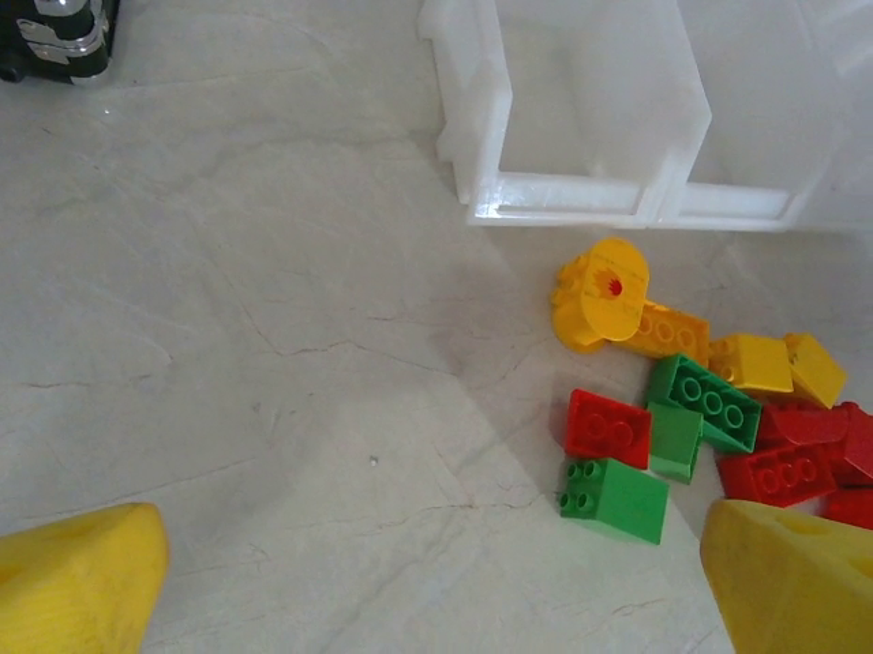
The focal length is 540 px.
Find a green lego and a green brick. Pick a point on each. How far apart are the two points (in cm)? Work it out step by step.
Green lego: at (679, 382), depth ≈ 30.4 cm
Green brick: at (614, 496), depth ≈ 25.9 cm
Difference in the image plane ≈ 7.4 cm
Depth difference = 30.4 - 25.9 = 4.5 cm
Distance = √(difference in the image plane² + depth difference²) = √(7.4² + 4.5²) = 8.7 cm
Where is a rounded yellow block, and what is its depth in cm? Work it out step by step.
Pixel: (598, 299)
Edges: (600, 241), (600, 341)
Size in the image = 341 - 241 = 100 px
Actual size ≈ 5.8 cm
Depth = focal length · actual size / size in the image = 540 · 5.8 / 100 = 31.3 cm
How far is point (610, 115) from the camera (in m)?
0.339
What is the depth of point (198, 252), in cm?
26.0
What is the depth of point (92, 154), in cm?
25.7
